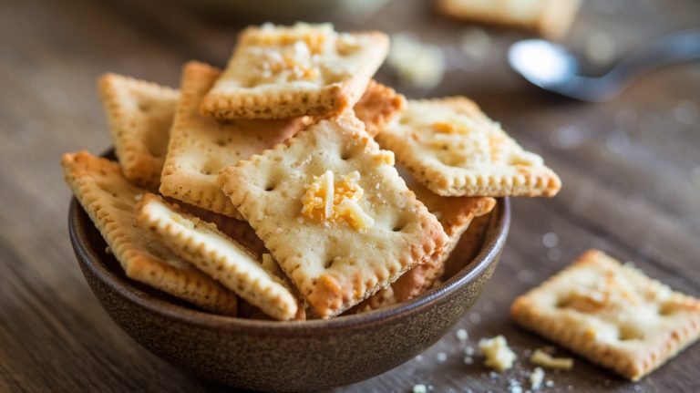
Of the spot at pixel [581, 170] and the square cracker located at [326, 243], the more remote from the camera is the spot at pixel [581, 170].
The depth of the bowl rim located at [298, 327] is 31.1cm.
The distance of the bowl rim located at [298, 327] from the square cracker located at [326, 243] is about 3.1cm.
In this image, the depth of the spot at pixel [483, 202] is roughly 35.8cm.
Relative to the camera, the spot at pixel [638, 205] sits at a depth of 47.1cm.
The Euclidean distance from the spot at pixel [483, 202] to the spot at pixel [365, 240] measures 4.6cm.
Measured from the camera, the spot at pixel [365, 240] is 33.2cm away.
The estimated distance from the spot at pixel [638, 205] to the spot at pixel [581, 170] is 3.1cm.
